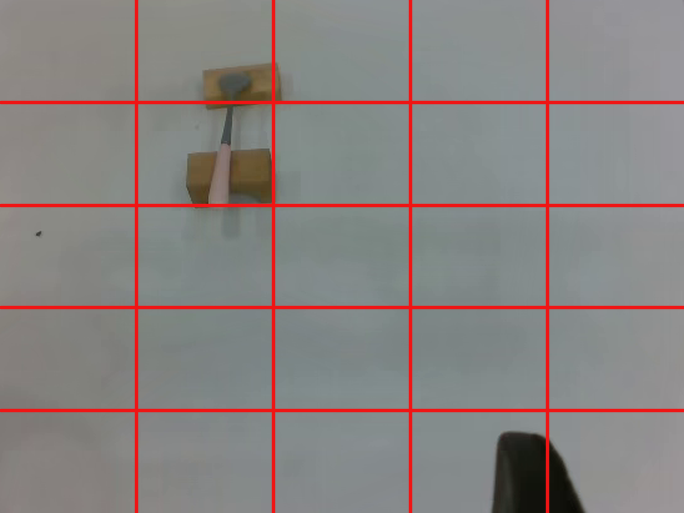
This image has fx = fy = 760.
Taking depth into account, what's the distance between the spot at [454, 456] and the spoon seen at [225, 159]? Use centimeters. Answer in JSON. {"value_cm": 26.6}
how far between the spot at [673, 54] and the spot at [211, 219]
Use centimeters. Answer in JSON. {"value_cm": 43.4}
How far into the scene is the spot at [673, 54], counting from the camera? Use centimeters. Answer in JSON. {"value_cm": 69.0}
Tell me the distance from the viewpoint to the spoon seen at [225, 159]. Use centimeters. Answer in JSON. {"value_cm": 56.1}
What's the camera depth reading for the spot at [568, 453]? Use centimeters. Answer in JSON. {"value_cm": 49.8}
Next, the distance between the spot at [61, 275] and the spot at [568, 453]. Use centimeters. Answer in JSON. {"value_cm": 38.6}
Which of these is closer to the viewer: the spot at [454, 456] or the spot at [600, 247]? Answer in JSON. {"value": "spot at [454, 456]"}
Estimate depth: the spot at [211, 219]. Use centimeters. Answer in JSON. {"value_cm": 60.1}
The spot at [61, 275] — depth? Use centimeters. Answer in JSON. {"value_cm": 57.5}
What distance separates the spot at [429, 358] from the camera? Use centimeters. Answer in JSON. {"value_cm": 53.6}
